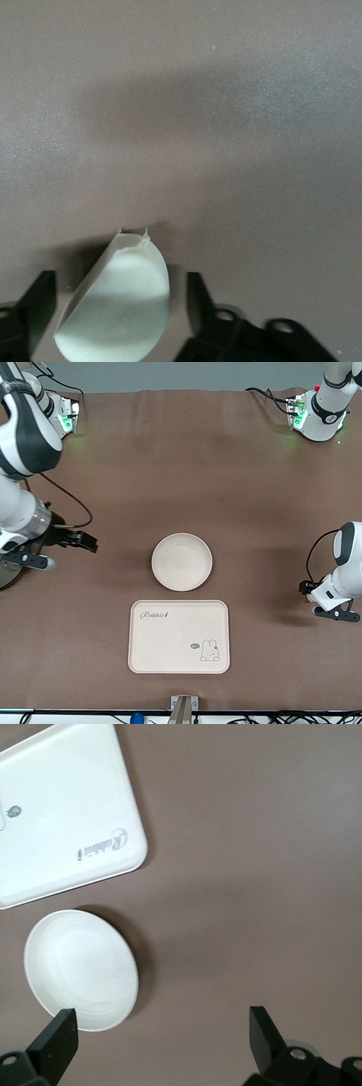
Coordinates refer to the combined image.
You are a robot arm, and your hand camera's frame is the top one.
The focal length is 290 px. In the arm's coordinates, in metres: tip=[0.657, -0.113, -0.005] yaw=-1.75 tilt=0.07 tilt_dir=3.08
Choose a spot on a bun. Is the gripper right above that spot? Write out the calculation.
Bun: at (118, 302)
Where the gripper would land: (120, 294)
Gap right in the image ≈ 0.000 m
Gap up in the image ≈ 0.012 m, after correcting for the viewing angle (in raw pixels, the point is below the landing spot)
Image right, in the arm's axes = (cos(yaw), sin(yaw)) = (cos(-1.75), sin(-1.75)) = (-0.178, -0.984)
Image up, in the arm's axes = (-sin(yaw), cos(yaw)) = (0.984, -0.178)
Move = gap right × image right + gap up × image up = 0.000 × (-0.178, -0.984) + 0.012 × (0.984, -0.178) = (0.012, -0.002) m
Goal = tip + move = (0.657, -0.113) + (0.012, -0.002) = (0.669, -0.115) m
Distance to move = √(0.012² + (-0.002)²) = 0.012 m
Lined up (within 0.02 m)? 0.012 < 0.02, so yes
